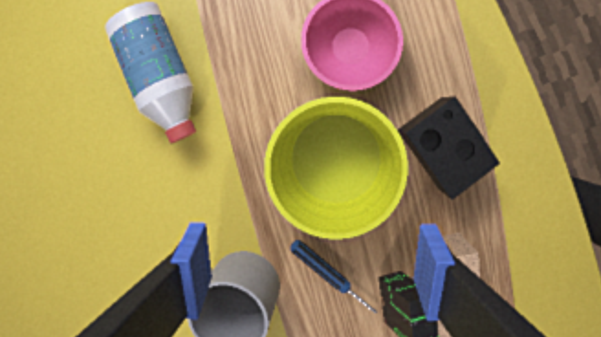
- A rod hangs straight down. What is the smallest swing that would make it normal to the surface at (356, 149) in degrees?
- Approximately 0 deg
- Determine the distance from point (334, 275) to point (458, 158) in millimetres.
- Approximately 179 millimetres
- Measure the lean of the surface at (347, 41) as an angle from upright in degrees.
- Approximately 89 deg
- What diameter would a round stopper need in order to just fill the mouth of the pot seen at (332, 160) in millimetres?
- Approximately 115 millimetres
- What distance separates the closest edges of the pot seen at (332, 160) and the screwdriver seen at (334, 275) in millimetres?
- Approximately 41 millimetres
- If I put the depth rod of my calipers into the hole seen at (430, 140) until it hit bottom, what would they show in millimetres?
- Approximately 13 millimetres
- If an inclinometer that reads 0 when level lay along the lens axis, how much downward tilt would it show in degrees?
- Approximately 81 deg
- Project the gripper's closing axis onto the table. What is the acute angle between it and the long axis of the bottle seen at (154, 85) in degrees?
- Approximately 65 deg
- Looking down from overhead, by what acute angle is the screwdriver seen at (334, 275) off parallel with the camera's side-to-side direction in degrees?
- Approximately 41 deg
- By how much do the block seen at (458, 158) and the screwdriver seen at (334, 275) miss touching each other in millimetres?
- Approximately 137 millimetres
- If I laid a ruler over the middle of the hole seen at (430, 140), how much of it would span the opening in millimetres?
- Approximately 20 millimetres
